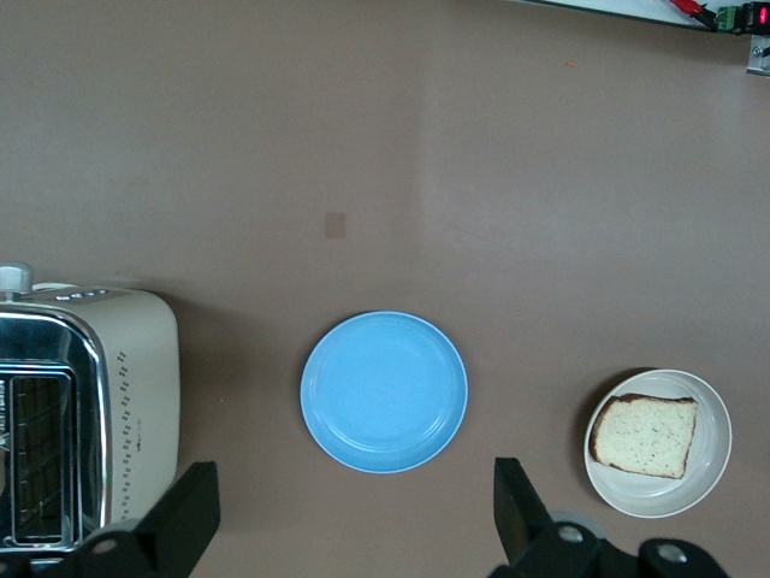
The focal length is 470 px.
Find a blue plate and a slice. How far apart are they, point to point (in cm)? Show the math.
Blue plate: pixel (383, 397), depth ≈ 56.8 cm
Slice: pixel (643, 434), depth ≈ 58.5 cm
Gap across the image ≈ 33.3 cm
Depth gap = 58.5 − 56.8 = 1.7 cm
Total distance = √(gap across the image² + depth gap²) = √(33.3² + 1.7²) = 33.3 cm
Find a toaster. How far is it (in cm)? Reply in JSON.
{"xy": [89, 354], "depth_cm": 36.6}
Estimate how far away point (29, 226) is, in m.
0.521
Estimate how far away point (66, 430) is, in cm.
37.4
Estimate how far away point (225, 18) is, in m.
0.517
